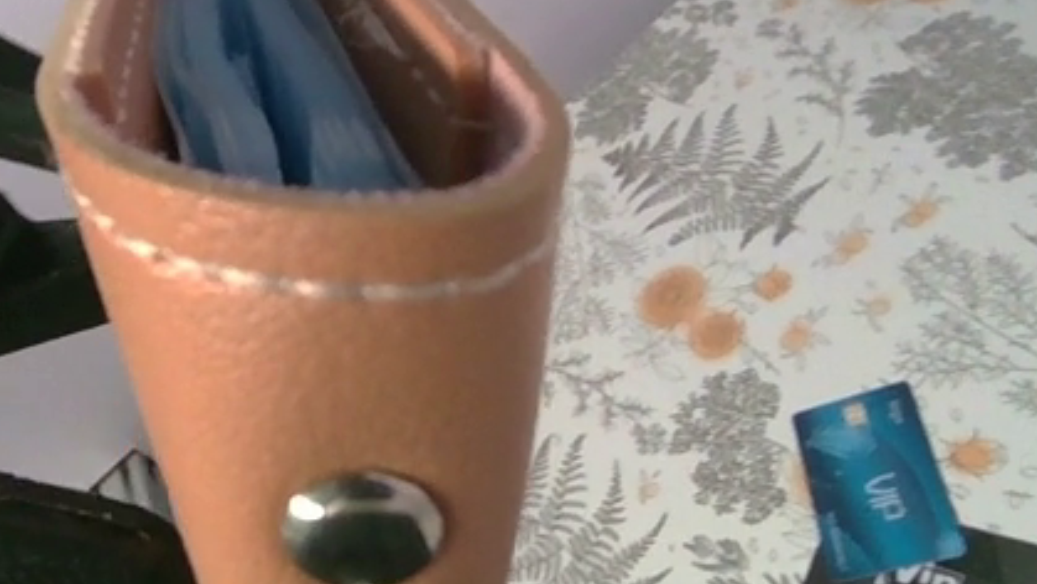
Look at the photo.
> distance from camera to the tan card holder?
4.2 cm.
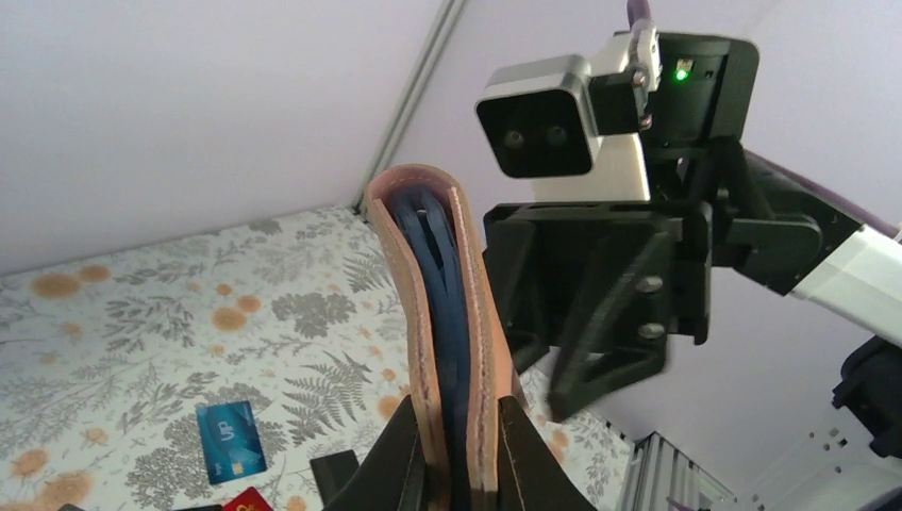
> distance from camera to the blue VIP card at pixel (x=230, y=437)?
47.0 cm.
